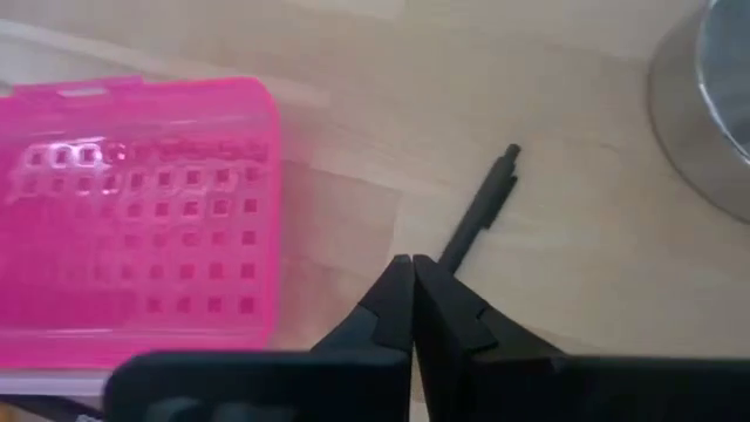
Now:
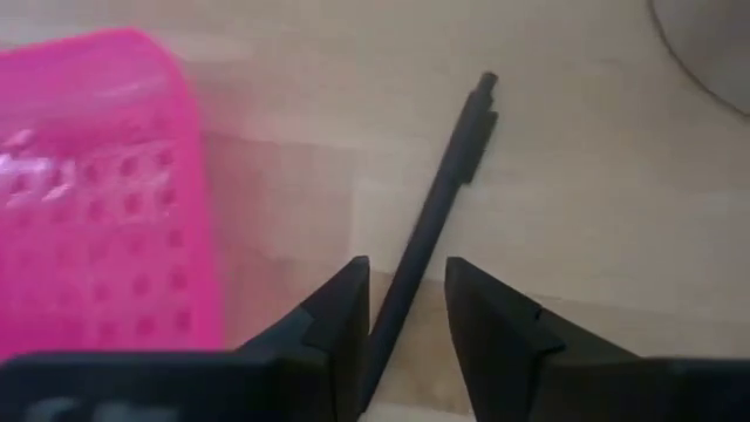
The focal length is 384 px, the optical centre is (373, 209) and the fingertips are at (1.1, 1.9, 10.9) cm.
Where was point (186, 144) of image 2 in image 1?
[271, 165]
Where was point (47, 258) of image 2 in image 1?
[145, 241]
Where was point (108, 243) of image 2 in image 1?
[196, 234]
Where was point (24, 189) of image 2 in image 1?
[140, 182]
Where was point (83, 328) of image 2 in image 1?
[165, 302]
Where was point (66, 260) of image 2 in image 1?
[160, 245]
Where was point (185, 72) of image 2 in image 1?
[280, 112]
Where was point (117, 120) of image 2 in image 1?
[221, 140]
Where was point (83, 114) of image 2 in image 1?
[194, 131]
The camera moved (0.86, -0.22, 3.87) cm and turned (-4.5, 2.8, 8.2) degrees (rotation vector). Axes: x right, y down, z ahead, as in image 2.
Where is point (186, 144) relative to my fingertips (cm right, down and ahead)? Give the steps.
In image 1: (271, 165)
Lens distortion: small
Without the rotation = (271, 165) rotated by (4.5, -2.8, -8.2) degrees = (242, 150)
Parallax in x = 242 - 186 = 56 px
Pixels from centre = 242 - 373 = -131 px
Depth = (focal length * move right - pixels from centre * move ahead) / parallax = (384 * 0.86 - (-131) * 3.87) / 56 = (330.24 - (-506.97)) / 56 = 837.21 / 56 = 15.0 cm
Right of the camera = (x - centre x) * depth / focal length = (186 - 373) * 15.0 / 384 = -7.3 cm
Down from the camera = (y - centre y) * depth / focal length = (144 - 209) * 15.0 / 384 = -2.5 cm
From the fingertips = (right, down, depth) - fingertips = (-7.3, -2.5, 15.0) - (1.1, 1.9, 10.9) = (-8.4, -4.4, 4.1) cm
Between the fingers? no
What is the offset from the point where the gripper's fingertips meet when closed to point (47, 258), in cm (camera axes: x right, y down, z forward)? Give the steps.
In image 1: (145, 241)
Lens distortion: small
Without the rotation = (145, 241) rotated by (4.5, -2.8, -8.2) degrees = (126, 246)
Parallax in x = 126 - 47 = 79 px
Pixels from centre = 126 - 373 = -247 px
Depth = (focal length * move right - pixels from centre * move ahead) / parallax = (384 * 0.86 - (-247) * 3.87) / 79 = (330.24 - (-955.89)) / 79 = 1286.13 / 79 = 16.3 cm
Right of the camera ~ -14.0 cm
Down from the camera ~ 2.1 cm
From the fingertips = (right, down, depth) - fingertips = (-14.0, 2.1, 16.3) - (1.1, 1.9, 10.9) = (-15.1, 0.2, 5.4) cm
Between the fingers? no
